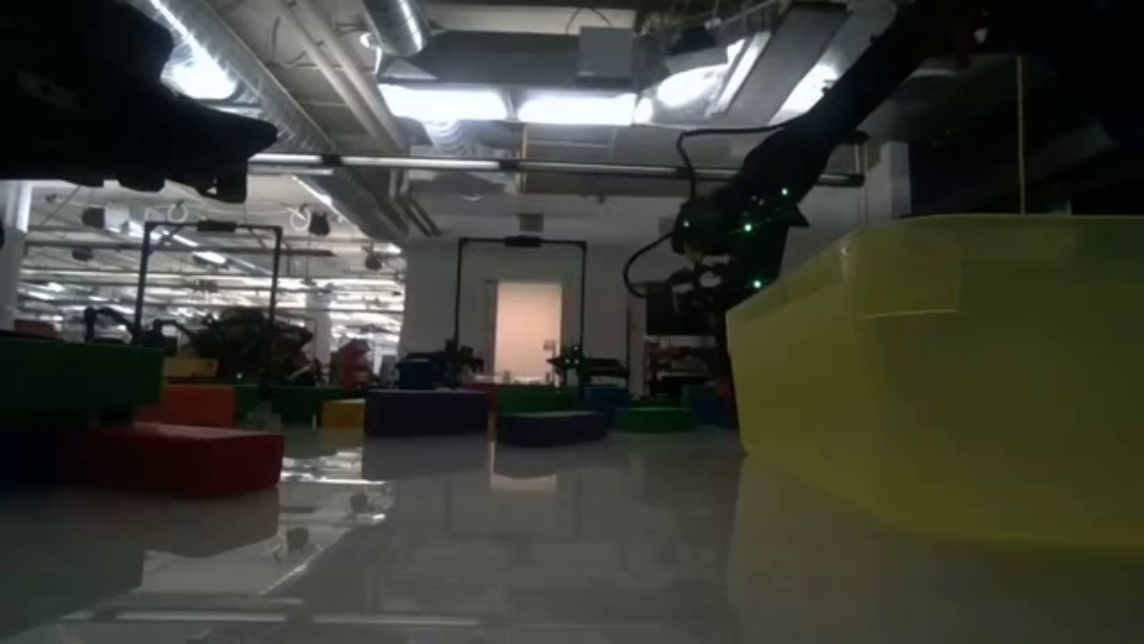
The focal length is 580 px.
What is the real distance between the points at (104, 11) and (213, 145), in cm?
9.6
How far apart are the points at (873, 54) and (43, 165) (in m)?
0.67
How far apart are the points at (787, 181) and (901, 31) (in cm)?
16.3
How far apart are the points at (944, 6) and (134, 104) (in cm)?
62.8
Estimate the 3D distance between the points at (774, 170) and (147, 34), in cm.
54.4
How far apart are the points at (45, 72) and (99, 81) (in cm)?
2.8
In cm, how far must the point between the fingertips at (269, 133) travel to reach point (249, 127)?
1.1
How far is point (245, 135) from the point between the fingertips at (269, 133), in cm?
1.3
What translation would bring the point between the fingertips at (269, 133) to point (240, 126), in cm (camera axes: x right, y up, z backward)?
-1.4, 0.2, 0.7
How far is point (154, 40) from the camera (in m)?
0.39
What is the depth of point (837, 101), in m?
0.59
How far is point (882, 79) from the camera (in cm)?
55.8
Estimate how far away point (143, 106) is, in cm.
34.7
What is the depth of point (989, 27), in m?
0.54
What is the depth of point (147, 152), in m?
0.35
